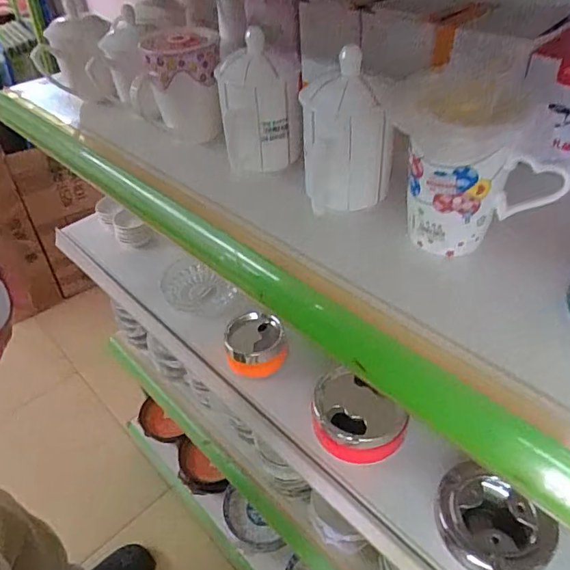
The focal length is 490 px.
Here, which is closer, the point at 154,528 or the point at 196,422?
the point at 196,422

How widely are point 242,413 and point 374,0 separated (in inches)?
21.69

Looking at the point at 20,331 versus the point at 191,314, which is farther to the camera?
the point at 20,331

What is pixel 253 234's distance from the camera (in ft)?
1.478

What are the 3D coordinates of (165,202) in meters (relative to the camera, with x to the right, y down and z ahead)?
(-0.132, -0.091, 0.537)

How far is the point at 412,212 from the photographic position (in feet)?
1.376

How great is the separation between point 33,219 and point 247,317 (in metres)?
1.524

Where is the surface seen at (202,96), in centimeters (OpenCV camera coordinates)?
(-9.8, -22.5, 58.2)

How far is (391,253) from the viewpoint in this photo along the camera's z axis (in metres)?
0.445

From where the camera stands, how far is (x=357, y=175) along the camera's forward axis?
1.509 feet

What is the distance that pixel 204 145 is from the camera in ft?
2.030

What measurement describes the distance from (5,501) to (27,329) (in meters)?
1.362

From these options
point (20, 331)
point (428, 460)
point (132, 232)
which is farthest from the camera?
point (20, 331)

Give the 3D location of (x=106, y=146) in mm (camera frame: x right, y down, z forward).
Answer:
(-228, -177, 623)

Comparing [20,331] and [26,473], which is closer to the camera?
[26,473]

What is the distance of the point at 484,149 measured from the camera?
0.345 meters

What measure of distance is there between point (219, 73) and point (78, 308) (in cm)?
169.3

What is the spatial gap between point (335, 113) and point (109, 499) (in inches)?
56.15

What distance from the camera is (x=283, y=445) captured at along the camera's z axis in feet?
2.038

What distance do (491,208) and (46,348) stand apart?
175.8 centimetres

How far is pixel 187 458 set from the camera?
121.3 centimetres

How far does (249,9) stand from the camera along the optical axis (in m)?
0.702

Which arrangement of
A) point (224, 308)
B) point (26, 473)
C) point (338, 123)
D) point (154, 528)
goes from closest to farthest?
point (338, 123), point (224, 308), point (154, 528), point (26, 473)
